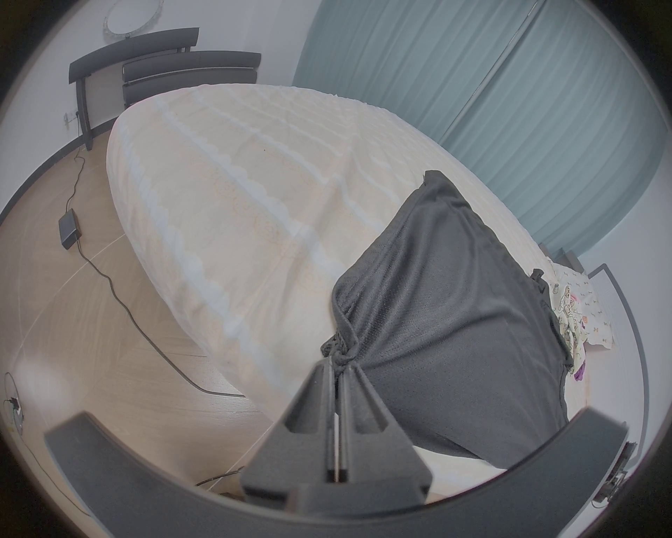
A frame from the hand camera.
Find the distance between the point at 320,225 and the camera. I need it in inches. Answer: Approximately 5.6 in
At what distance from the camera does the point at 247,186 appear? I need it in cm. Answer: Approximately 13.9 cm
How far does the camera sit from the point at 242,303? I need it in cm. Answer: Approximately 10.0 cm
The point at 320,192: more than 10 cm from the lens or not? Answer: Yep
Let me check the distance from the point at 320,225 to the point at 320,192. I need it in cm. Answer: Approximately 4.8 cm
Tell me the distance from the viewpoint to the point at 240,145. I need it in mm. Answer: Approximately 167 mm
